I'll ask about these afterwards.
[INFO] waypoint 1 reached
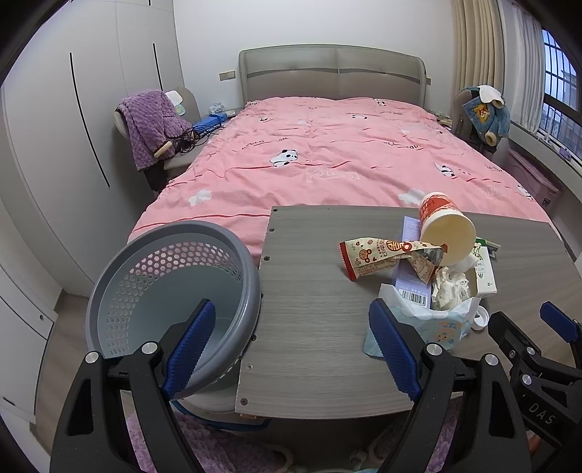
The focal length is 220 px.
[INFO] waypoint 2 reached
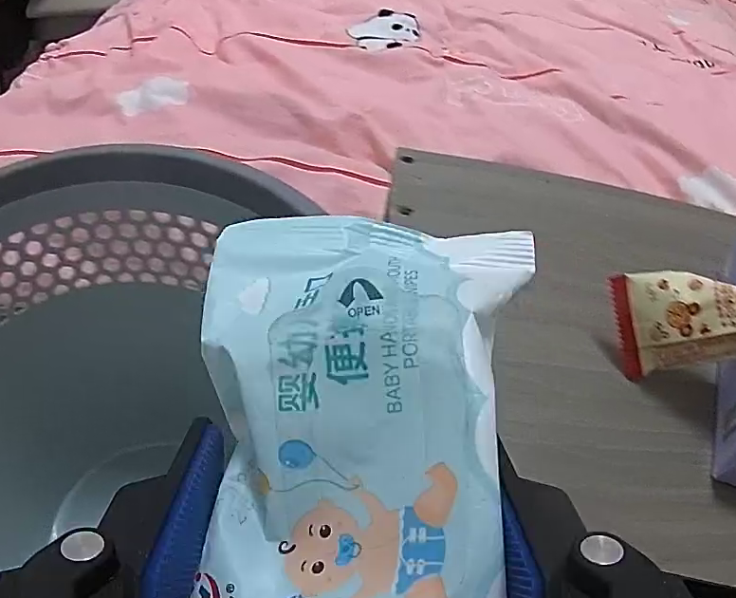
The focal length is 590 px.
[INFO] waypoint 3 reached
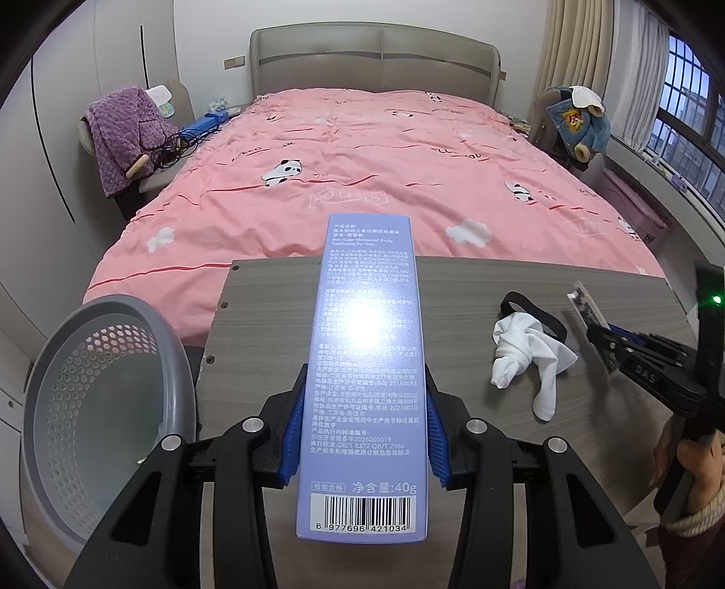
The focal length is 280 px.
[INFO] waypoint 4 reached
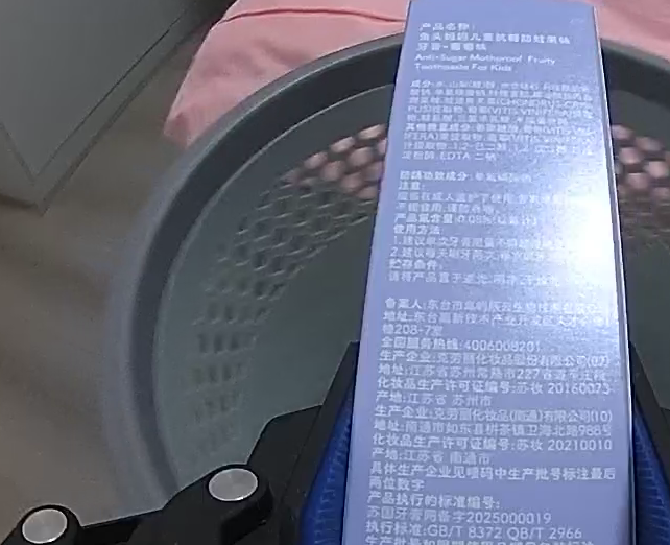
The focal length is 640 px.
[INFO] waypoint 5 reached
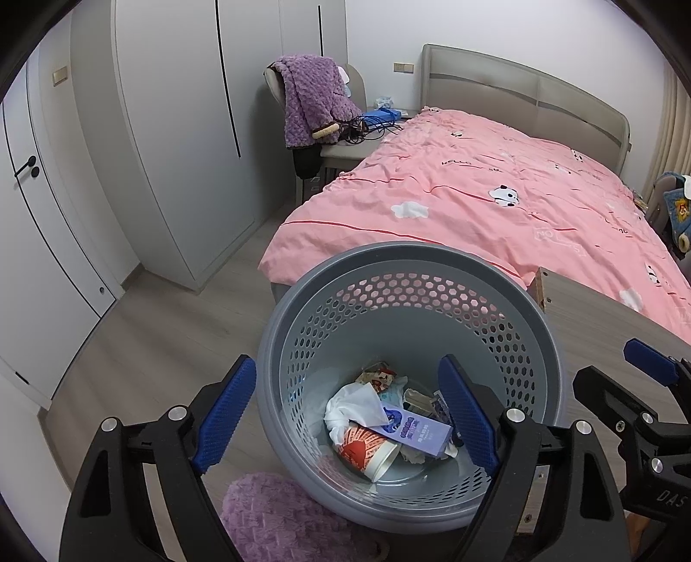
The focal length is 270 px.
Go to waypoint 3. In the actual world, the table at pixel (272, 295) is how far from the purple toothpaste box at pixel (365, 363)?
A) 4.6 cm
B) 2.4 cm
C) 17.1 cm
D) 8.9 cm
C
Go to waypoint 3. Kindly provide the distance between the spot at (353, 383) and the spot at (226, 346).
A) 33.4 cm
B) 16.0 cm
B
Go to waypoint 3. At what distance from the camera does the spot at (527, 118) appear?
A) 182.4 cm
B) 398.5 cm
A
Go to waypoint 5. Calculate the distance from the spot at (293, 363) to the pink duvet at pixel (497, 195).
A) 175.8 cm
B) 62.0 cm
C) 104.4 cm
B
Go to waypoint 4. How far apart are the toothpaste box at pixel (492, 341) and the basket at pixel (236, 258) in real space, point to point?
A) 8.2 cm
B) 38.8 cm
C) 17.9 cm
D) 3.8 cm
C
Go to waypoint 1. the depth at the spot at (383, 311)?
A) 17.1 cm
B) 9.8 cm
B
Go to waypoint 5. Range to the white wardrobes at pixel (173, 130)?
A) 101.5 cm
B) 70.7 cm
B
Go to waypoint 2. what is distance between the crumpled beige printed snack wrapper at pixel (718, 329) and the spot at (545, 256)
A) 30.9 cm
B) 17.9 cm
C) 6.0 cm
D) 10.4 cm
D
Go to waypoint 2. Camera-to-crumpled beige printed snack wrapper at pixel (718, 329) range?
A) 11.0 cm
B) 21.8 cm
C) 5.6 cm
B
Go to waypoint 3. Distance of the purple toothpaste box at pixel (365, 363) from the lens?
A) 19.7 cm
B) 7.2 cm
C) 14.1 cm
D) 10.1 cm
D
